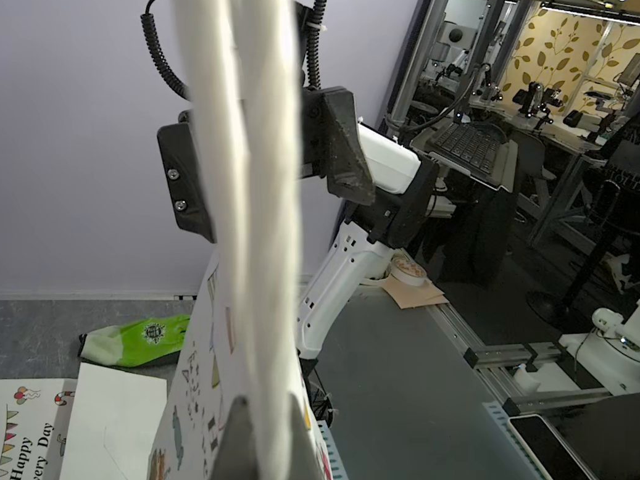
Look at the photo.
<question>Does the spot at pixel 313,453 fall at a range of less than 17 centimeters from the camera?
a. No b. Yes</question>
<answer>b.</answer>
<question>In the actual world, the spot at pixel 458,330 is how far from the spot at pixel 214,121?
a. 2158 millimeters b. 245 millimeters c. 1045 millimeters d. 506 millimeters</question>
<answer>c.</answer>
